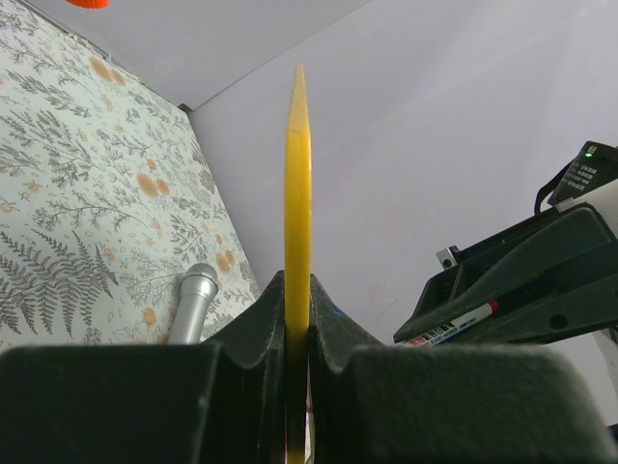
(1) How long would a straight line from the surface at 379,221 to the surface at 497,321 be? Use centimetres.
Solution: Approximately 55.5 cm.
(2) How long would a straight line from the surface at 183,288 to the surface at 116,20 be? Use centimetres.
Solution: Approximately 45.1 cm.
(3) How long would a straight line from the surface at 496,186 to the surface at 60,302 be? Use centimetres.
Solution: Approximately 69.0 cm.
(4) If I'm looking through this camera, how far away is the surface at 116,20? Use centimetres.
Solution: It's 59.7 cm away.
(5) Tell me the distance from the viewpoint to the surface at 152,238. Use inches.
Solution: Somewhere near 19.5 in.
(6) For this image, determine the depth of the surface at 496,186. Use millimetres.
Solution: Approximately 689 mm.
